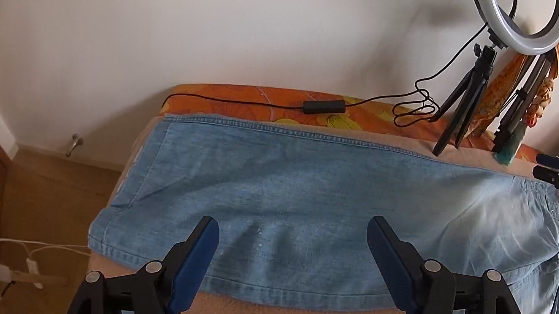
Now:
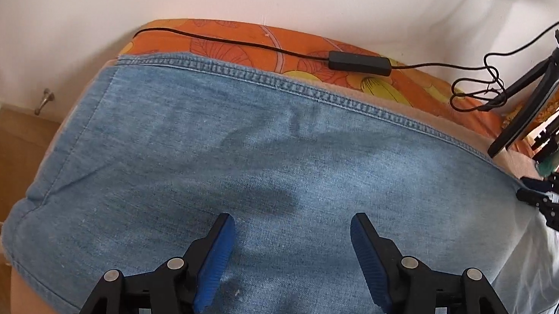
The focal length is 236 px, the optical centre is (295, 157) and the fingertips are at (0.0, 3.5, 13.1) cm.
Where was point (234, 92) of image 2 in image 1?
[247, 136]
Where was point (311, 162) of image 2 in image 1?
[293, 170]
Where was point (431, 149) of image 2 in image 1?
[372, 156]
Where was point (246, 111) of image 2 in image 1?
[255, 147]
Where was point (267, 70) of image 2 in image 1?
[265, 120]
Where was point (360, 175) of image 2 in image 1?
[321, 175]
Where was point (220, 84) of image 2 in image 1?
[238, 132]
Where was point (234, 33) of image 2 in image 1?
[240, 95]
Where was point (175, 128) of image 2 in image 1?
[215, 159]
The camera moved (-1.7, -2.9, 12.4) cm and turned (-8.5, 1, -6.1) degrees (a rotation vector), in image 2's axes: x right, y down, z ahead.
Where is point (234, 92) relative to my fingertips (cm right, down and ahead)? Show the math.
Same point in image 1: (247, 136)
Lens distortion: small
Corrected for the turn = (247, 136) rotated by (8.5, -1, 6.1) degrees = (246, 94)
Shift in x = 246 - 234 = 12 px
Pixels from centre = 246 - 295 = -49 px
Depth = (focal length × move right - pixels from centre × move ahead) / shift = (236 × (-1.7) - (-49) × 12.4) / 12 = (-401.2 - (-607.6)) / 12 = 206.4 / 12 = 17.2 cm
Right of the camera ≈ -4.7 cm
Down from the camera ≈ -4.9 cm
From the fingertips = (right, down, depth) - fingertips = (-4.7, -4.9, 17.2) - (0.0, 3.5, 13.1) = (-4.7, -8.4, 4.1) cm
Would the fingertips close on that exact spot? no
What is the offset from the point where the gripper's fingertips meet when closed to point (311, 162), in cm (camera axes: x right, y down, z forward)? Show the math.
Same point in image 1: (293, 170)
Lens distortion: small
Corrected for the turn = (293, 170) rotated by (8.5, -1, 6.1) degrees = (289, 134)
Shift in y = 134 - 162 = -28 px
Pixels from centre = 134 - 157 = -23 px
Depth = (focal length × move down - pixels from centre × move ahead) / shift = (236 × (-2.9) - (-23) × 12.4) / (-28) = (-684.4 - (-285.2)) / (-28) = -399.2 / (-28) = 14.3 cm
Right of the camera = (x - centre x) × depth / focal length = (311 - 295) × 14.3 / 236 = 1.0 cm
Down from the camera = (y - centre y) × depth / focal length = (162 - 157) × 14.3 / 236 = 0.3 cm
From the fingertips = (right, down, depth) - fingertips = (1.0, 0.3, 14.3) - (0.0, 3.5, 13.1) = (1.0, -3.2, 1.2) cm
Would the fingertips close on that exact spot? no
